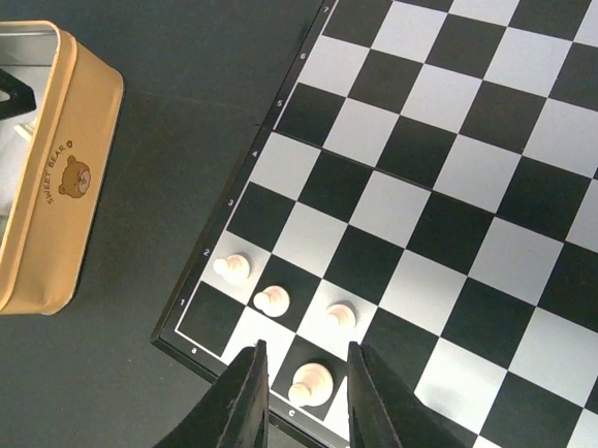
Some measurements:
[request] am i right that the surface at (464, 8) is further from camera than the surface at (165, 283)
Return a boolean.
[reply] false
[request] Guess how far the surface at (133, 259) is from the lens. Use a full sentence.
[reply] The picture puts the surface at (133, 259) at a depth of 26.2 cm.
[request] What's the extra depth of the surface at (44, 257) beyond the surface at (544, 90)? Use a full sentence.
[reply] From the viewpoint, the surface at (44, 257) is farther than the surface at (544, 90) by approximately 4.6 cm.
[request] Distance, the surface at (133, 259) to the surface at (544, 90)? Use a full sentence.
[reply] The distance of the surface at (133, 259) from the surface at (544, 90) is about 25.3 cm.
